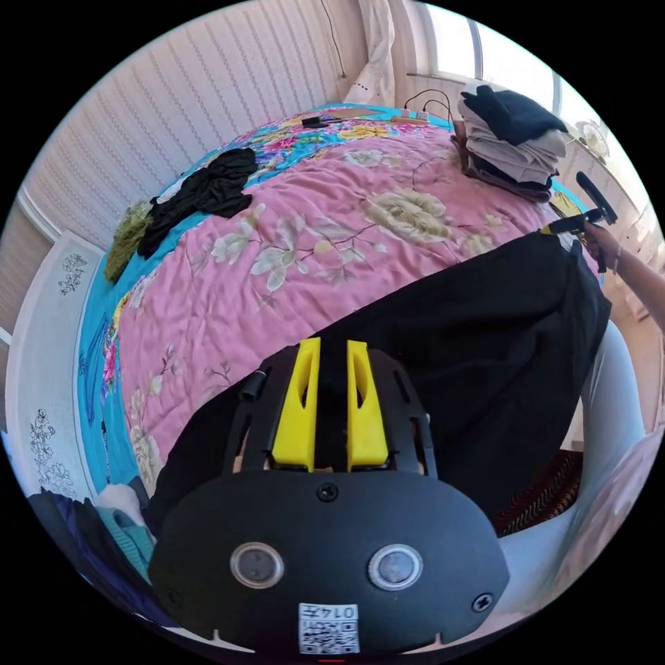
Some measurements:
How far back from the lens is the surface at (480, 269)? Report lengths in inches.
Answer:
The camera is 9.7 inches from the surface at (480, 269).
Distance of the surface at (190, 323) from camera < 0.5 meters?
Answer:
yes
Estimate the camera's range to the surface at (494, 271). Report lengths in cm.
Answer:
About 24.1 centimeters.
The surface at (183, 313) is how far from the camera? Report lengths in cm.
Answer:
Somewhere near 33.2 centimeters.
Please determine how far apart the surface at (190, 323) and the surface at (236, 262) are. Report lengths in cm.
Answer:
I'd say 15.2 centimeters.
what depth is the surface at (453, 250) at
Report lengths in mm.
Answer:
About 285 millimeters.
